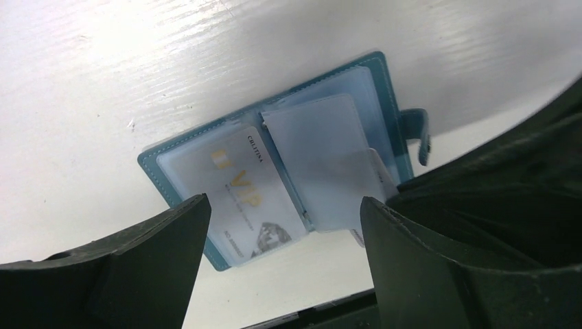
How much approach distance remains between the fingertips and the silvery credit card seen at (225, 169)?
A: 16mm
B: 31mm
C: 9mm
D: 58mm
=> B
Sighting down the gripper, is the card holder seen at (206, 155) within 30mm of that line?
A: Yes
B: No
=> B
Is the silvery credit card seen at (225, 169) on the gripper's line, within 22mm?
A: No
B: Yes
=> A
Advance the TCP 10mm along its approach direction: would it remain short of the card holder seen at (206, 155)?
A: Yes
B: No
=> A
